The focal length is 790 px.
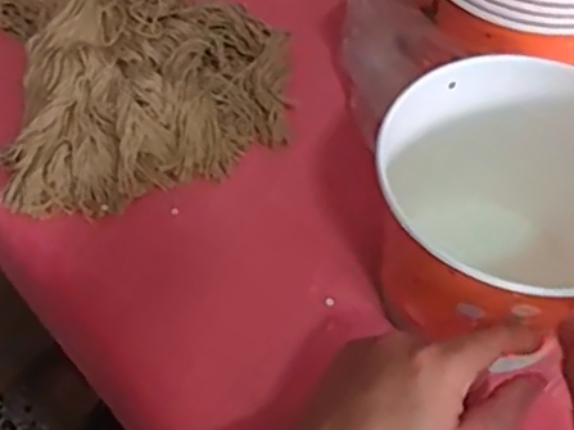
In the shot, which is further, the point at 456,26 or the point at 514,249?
the point at 456,26

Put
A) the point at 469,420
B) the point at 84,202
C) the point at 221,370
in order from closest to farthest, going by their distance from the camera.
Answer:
the point at 469,420
the point at 221,370
the point at 84,202

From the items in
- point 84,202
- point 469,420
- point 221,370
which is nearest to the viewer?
point 469,420

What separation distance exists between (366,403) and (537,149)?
0.210 metres

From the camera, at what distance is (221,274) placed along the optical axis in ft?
1.819

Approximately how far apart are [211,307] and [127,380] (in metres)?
0.075

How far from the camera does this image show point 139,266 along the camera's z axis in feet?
1.804

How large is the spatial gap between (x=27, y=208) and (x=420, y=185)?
0.928 feet

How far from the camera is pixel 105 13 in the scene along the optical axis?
63.9 cm

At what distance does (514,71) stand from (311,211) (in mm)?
175

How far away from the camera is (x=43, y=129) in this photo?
0.585m

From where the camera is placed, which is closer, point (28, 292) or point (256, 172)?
point (28, 292)

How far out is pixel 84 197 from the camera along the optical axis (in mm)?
578

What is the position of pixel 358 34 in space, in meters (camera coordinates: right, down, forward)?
(0.054, -0.139, 0.620)

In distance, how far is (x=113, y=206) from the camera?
0.581 metres

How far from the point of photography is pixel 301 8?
0.785 metres

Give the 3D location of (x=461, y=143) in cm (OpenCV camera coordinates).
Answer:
(11.1, -4.6, 51.8)

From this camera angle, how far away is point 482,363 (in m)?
0.403

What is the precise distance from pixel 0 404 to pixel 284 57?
0.898 meters

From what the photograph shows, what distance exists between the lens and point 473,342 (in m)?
0.408

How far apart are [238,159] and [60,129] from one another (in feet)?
0.443

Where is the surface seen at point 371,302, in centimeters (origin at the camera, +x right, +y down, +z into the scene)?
(5.6, 5.9, 53.9)

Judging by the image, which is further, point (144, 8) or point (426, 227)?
point (144, 8)
